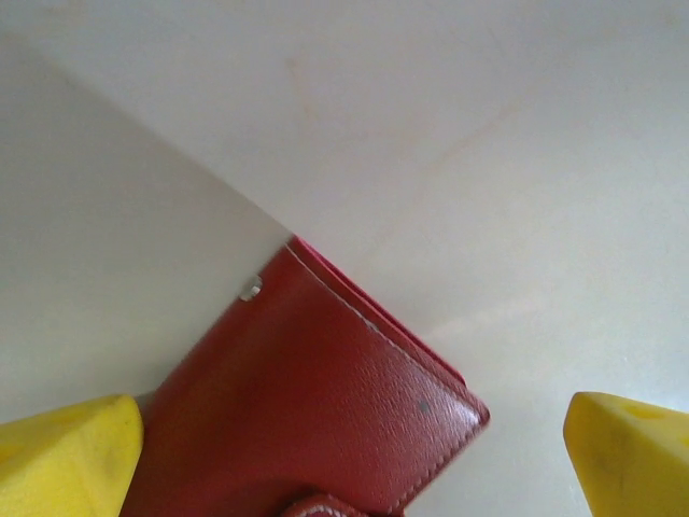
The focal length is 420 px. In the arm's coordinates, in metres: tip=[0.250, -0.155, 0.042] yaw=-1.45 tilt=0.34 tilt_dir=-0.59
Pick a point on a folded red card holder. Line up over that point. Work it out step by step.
Folded red card holder: pixel (312, 399)
Spot straight below the gripper: (339, 387)
Gap right in the picture: about -0.007 m
Gap up in the picture: about -0.002 m
Picture right, in the arm's axes = (cos(yaw), sin(yaw)) = (cos(-1.45), sin(-1.45)) = (0.121, -0.993)
Picture up, in the arm's axes = (-sin(yaw), cos(yaw)) = (0.993, 0.121)
Move = gap right * picture right + gap up * picture up = -0.007 * (0.121, -0.993) + (-0.002) * (0.993, 0.121) = (-0.003, 0.007) m
New position = tip + move = (0.250, -0.155) + (-0.003, 0.007) = (0.247, -0.148) m
Distance to move = sqrt((-0.003)^2 + 0.007^2) = 0.008 m
Lined up before the move (within 0.02 m)? 0.008 < 0.02, so yes
